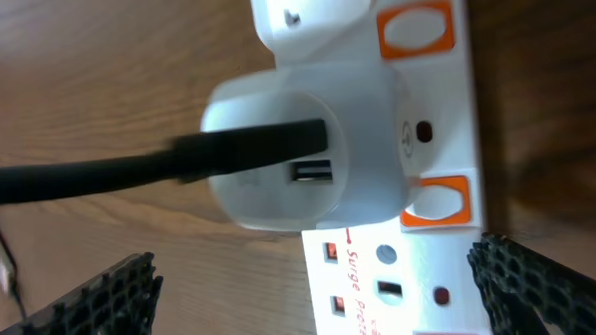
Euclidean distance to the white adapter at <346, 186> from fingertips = 3.2 centimeters.
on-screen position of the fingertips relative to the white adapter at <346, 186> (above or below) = Below.
